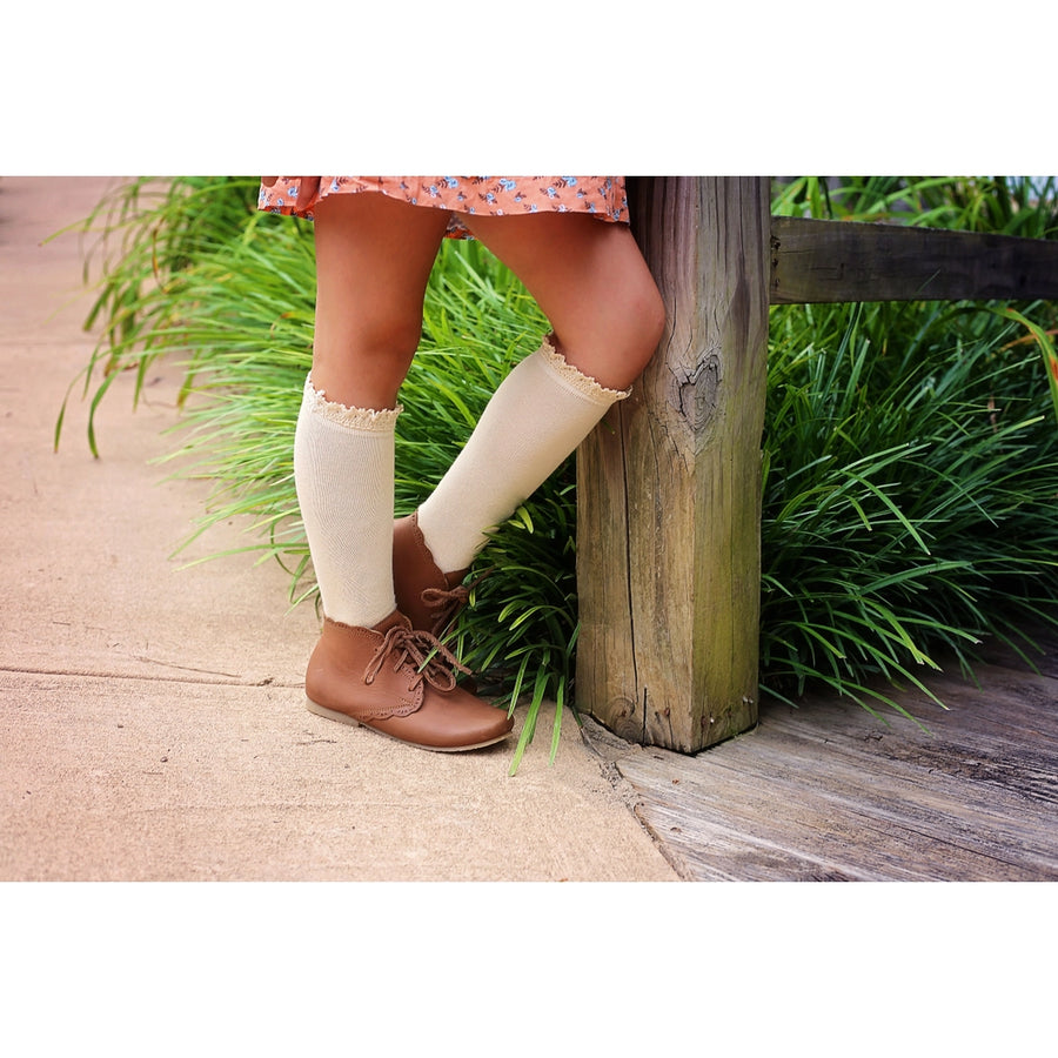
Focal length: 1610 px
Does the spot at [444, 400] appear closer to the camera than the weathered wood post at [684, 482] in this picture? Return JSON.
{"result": false}
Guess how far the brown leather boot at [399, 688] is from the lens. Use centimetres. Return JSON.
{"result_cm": 153.8}
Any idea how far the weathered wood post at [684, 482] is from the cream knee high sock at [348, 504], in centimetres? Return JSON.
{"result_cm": 30.9}
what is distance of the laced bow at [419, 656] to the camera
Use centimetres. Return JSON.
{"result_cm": 155.7}
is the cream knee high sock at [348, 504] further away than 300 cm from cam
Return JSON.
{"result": false}
